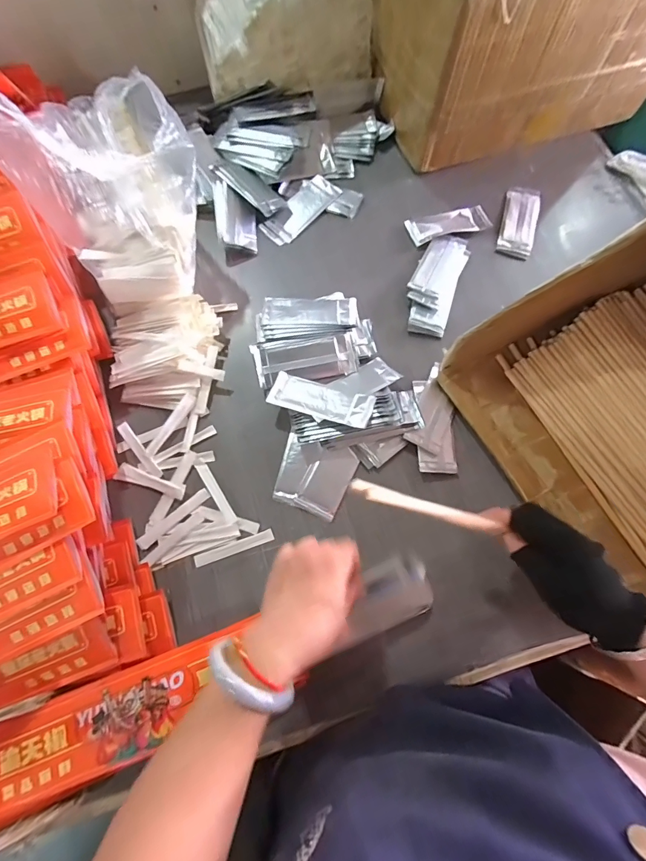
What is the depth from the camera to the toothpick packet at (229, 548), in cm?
44.1
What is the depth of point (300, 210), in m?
0.576
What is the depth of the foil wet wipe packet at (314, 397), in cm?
46.3
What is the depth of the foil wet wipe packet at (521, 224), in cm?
58.1
